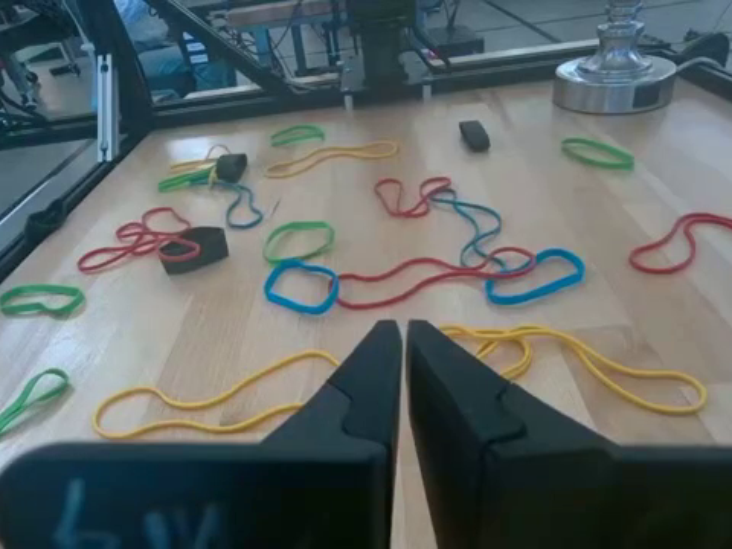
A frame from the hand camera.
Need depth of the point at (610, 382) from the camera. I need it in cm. 25.5 centimetres.
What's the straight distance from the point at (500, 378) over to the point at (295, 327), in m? 0.250 metres.
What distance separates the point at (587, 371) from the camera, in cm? 26.3 centimetres.
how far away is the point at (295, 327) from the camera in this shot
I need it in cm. 32.0 centimetres.
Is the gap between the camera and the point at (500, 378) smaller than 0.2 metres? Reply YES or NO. YES.
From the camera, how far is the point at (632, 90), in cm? 52.9 centimetres.
